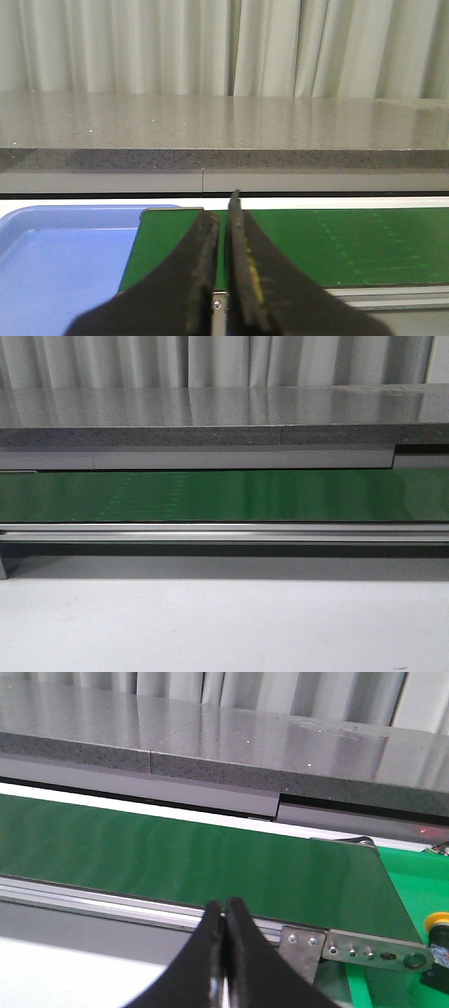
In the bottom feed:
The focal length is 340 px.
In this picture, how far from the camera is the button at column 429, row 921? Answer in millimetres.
367 millimetres
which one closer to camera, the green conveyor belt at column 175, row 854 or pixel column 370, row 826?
the green conveyor belt at column 175, row 854
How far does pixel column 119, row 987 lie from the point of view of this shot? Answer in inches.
11.5 inches
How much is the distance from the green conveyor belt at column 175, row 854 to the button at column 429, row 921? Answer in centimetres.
27.6 centimetres
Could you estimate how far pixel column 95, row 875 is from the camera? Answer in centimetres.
30.4 centimetres
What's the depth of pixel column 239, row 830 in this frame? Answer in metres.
0.404 metres
